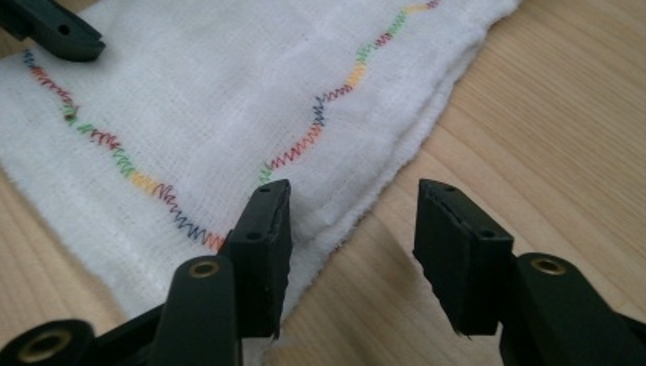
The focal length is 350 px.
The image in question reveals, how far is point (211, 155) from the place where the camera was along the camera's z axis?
0.340ft

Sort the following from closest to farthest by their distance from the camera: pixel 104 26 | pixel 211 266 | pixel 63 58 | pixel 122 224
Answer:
pixel 211 266
pixel 122 224
pixel 63 58
pixel 104 26

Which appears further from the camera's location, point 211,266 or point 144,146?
point 144,146

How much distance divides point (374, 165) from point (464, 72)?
77 millimetres

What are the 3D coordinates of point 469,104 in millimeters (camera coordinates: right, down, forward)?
(61, -33, 144)

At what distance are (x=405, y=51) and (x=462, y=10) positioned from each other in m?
0.046

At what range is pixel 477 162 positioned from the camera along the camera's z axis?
13.2 centimetres

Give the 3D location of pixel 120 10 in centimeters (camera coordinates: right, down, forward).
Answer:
(-8.5, -7.3, 14.5)

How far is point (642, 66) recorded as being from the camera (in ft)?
0.526

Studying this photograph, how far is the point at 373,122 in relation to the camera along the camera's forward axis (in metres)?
0.125

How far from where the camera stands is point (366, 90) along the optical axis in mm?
126

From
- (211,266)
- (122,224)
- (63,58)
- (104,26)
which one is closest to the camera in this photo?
(211,266)

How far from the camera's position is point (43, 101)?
0.108 meters

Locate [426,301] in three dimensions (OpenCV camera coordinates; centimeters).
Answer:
(3.2, 3.7, 10.9)

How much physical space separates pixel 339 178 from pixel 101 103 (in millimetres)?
80

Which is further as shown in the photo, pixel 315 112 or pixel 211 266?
pixel 315 112

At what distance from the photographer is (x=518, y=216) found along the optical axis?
12.4 cm

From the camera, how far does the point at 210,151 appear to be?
0.105 m

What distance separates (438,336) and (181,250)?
0.079 meters

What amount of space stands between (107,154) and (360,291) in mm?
87

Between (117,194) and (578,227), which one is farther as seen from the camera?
(578,227)

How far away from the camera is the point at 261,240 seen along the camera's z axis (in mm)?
65
